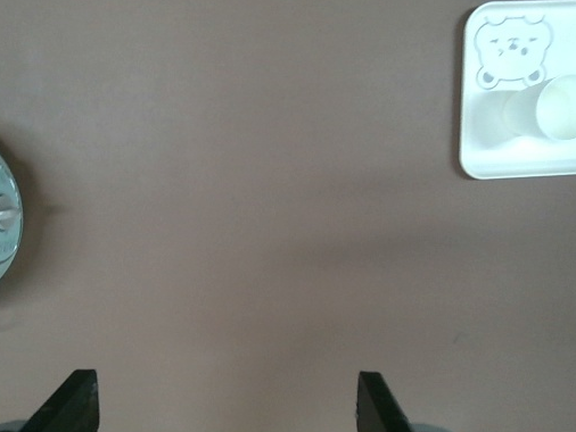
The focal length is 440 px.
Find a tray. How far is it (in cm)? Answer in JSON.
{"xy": [480, 156], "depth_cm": 58.9}
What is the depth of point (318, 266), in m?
0.611
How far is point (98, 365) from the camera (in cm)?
62.1
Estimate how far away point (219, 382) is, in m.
0.635
